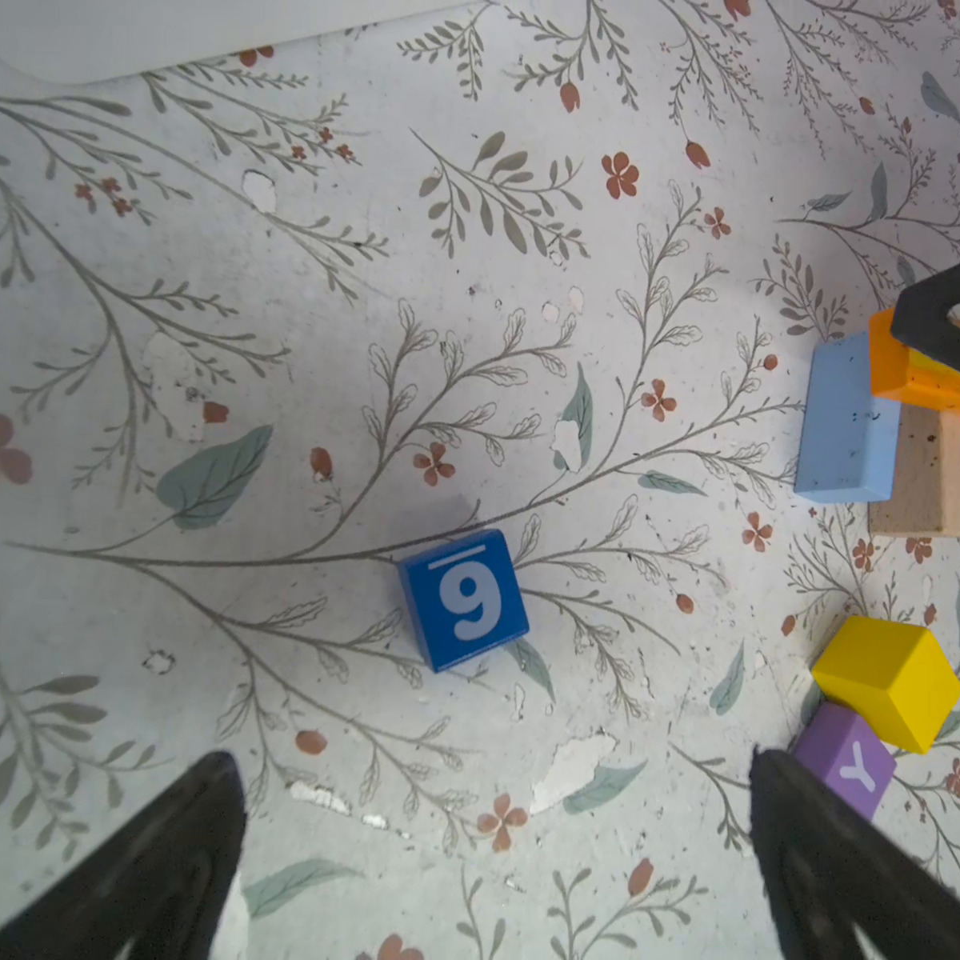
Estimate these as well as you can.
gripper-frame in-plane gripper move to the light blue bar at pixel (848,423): 13.3 cm right, 1.3 cm up
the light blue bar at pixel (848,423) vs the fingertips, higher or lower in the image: higher
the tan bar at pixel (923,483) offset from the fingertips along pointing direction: 12.3 cm
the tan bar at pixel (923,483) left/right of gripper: right
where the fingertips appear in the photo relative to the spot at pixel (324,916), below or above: above
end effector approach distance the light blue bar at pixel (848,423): 12.7 cm
